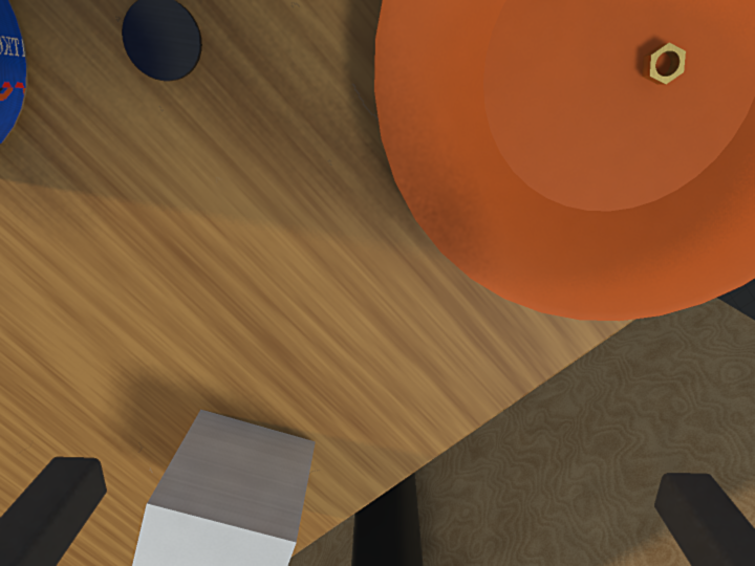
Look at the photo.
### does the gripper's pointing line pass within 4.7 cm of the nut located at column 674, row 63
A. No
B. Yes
A. No

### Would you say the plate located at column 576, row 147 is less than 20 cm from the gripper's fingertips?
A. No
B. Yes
B. Yes

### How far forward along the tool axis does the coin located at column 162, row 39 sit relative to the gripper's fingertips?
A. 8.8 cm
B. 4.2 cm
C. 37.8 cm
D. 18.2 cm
A. 8.8 cm

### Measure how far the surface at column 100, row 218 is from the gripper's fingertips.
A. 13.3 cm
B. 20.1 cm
A. 13.3 cm

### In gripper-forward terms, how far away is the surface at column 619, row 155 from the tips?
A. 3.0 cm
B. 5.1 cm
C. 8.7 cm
C. 8.7 cm

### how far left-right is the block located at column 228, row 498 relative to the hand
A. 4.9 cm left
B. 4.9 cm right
A. 4.9 cm left

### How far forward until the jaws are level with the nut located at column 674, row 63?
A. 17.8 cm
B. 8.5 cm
B. 8.5 cm

